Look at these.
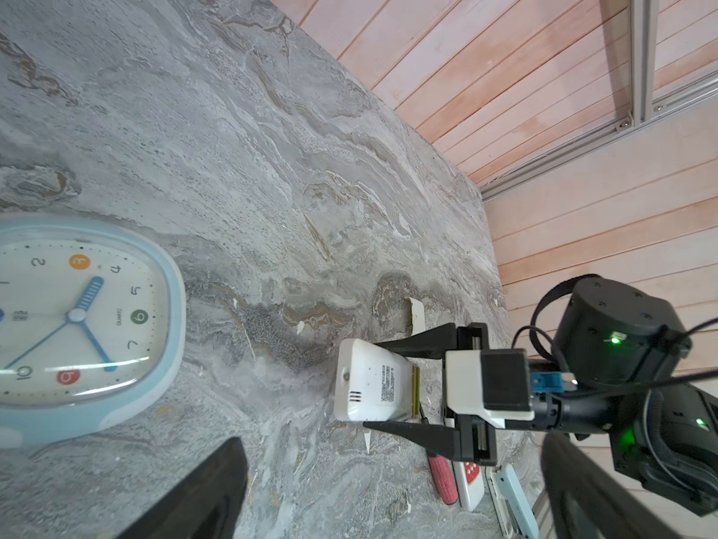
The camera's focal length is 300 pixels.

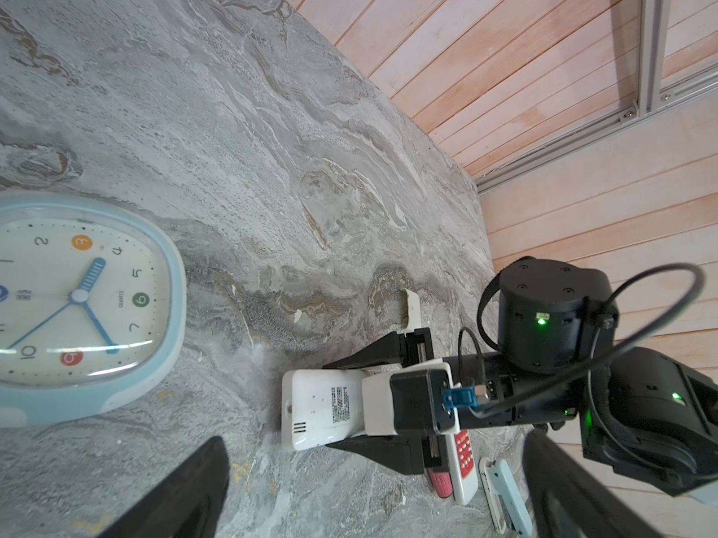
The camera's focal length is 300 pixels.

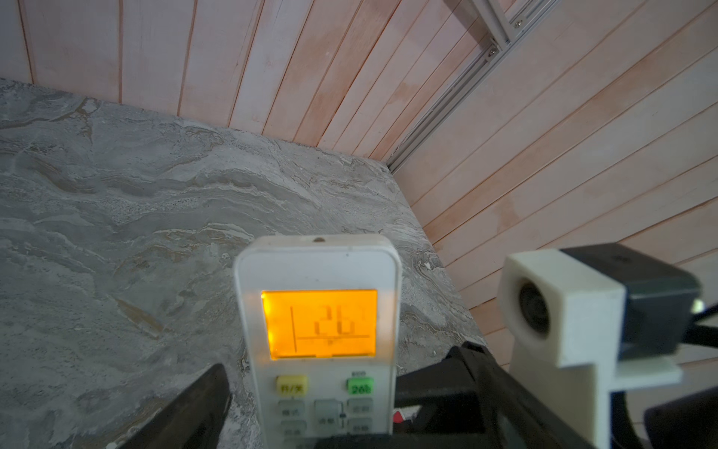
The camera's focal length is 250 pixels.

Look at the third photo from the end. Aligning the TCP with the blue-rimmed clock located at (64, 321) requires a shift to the left.
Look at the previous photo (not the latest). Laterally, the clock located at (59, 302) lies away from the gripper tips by 6 inches left.
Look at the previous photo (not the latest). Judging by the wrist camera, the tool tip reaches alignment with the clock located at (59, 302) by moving up.
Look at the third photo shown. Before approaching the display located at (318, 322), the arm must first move 0 inches left and 1 inch up.
